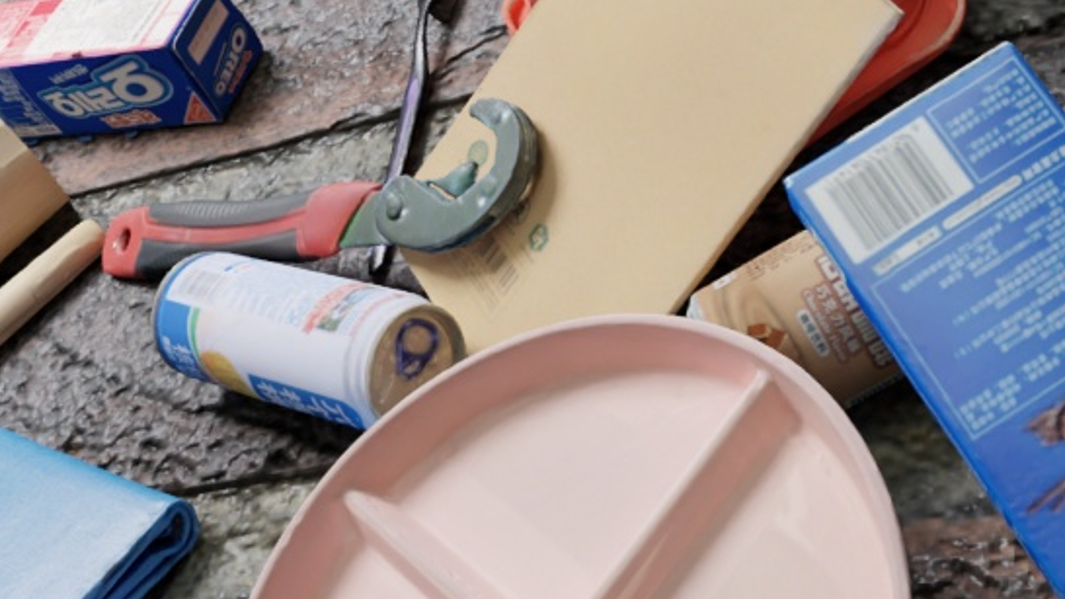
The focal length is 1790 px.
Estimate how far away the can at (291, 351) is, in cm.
69.8
